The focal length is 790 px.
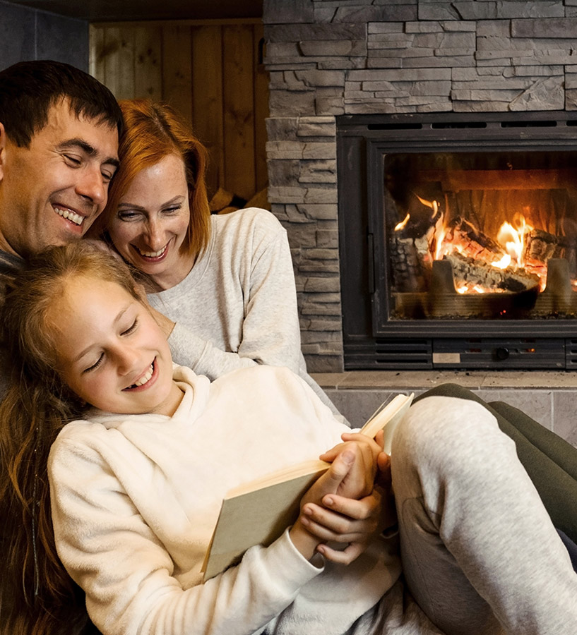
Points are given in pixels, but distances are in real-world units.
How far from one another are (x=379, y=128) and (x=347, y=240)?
1.18 feet

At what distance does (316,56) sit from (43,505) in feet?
5.63

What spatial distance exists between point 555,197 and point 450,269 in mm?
399

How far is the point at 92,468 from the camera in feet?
3.23

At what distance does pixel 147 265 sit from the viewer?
1.57 metres

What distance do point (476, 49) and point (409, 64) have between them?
196mm

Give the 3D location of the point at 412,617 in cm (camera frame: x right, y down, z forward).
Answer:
(14, 35, 91)

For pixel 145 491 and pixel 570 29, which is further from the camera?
pixel 570 29

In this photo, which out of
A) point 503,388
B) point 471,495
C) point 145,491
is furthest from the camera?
point 503,388

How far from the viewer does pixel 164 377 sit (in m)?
1.10

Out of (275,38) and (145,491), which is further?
(275,38)

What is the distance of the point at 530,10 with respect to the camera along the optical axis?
7.50 ft

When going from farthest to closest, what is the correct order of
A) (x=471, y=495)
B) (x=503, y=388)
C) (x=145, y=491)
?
1. (x=503, y=388)
2. (x=145, y=491)
3. (x=471, y=495)

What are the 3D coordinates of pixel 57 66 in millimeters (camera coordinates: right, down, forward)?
(-387, -421, 1325)

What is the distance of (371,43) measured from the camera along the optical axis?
2357 millimetres

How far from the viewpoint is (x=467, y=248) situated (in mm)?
2527

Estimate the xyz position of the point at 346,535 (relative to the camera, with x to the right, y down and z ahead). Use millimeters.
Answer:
(65, 245, 884)

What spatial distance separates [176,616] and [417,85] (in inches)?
74.3

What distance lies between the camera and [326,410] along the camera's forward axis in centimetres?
124

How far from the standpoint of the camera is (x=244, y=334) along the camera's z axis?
162 centimetres

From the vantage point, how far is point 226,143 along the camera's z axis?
2895mm

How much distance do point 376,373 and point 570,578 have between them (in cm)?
171

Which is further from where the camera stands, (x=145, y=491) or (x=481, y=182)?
(x=481, y=182)
